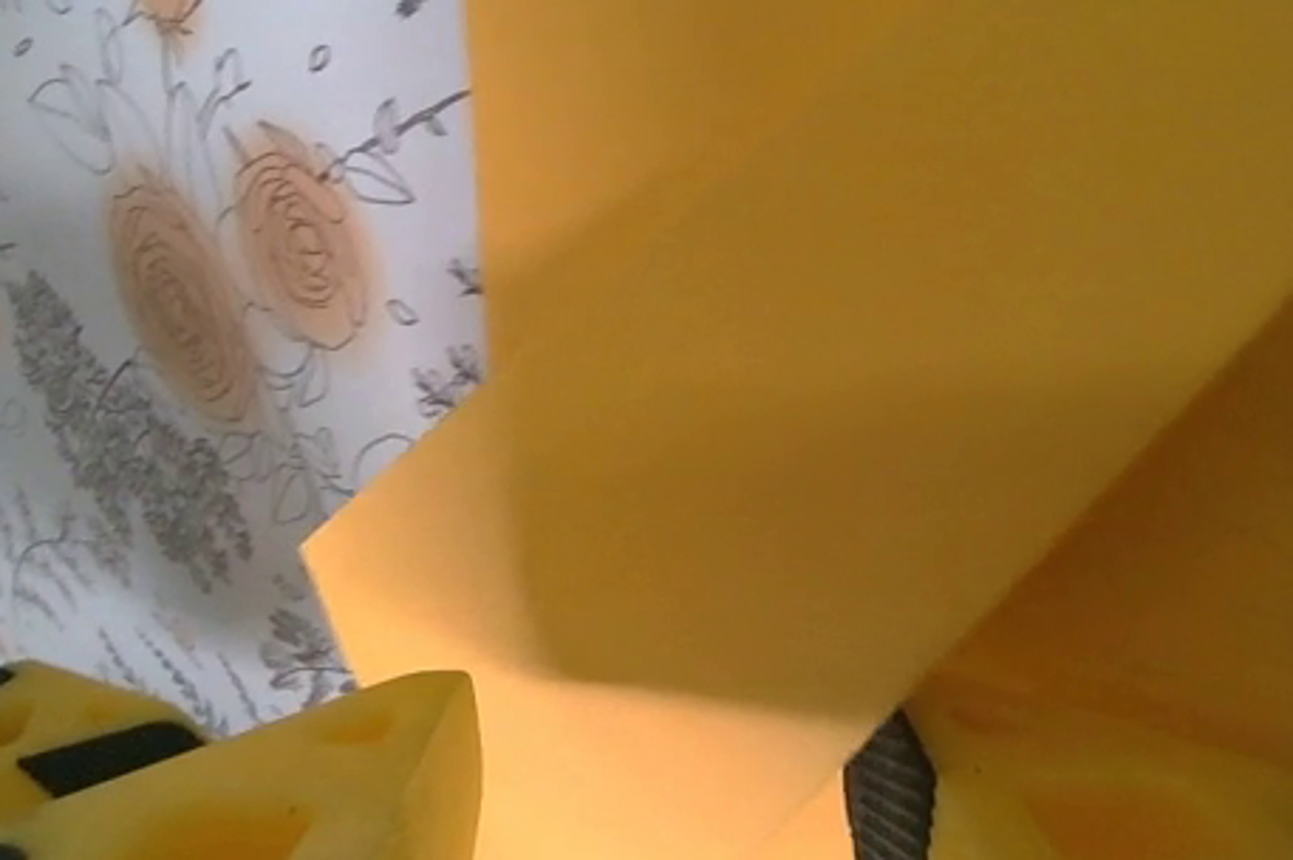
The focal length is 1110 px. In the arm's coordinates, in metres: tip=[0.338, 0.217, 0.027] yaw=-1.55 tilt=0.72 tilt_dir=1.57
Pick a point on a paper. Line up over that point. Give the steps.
Paper: at (997, 250)
Spot straight below the gripper: (670, 714)
Offset right in the image ≈ 0.023 m
Offset up in the image ≈ 0.047 m
Image right, in the arm's axes = (cos(yaw), sin(yaw)) = (cos(-1.55), sin(-1.55)) = (0.021, -1.000)
Image up, in the arm's axes = (-sin(yaw), cos(yaw)) = (1.000, 0.021)
Move = offset right * image right + offset up * image up = 0.023 * (0.021, -1.000) + 0.047 * (1.000, 0.021) = (0.047, -0.022) m
New position = tip + move = (0.338, 0.217) + (0.047, -0.022) = (0.385, 0.195) m
Distance to move = sqrt(0.047^2 + (-0.022)^2) = 0.052 m
Already lined up (within 0.02 m)? 0.052 >= 0.02, so no
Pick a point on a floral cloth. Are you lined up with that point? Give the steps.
Floral cloth: at (111, 244)
Spot straight below the gripper: (670, 714)
Offset right in the image ≈ -0.129 m
Offset up in the image ≈ 0.006 m
Image right, in the arm's axes = (cos(yaw), sin(yaw)) = (cos(-1.55), sin(-1.55)) = (0.021, -1.000)
Image up, in the arm's axes = (-sin(yaw), cos(yaw)) = (1.000, 0.021)
Move = offset right * image right + offset up * image up = -0.129 * (0.021, -1.000) + 0.006 * (1.000, 0.021) = (0.003, 0.129) m
New position = tip + move = (0.338, 0.217) + (0.003, 0.129) = (0.341, 0.346) m
Distance to move = sqrt(0.003^2 + 0.129^2) = 0.129 m
Lined up (within 0.02 m)? 0.129 >= 0.02, so no
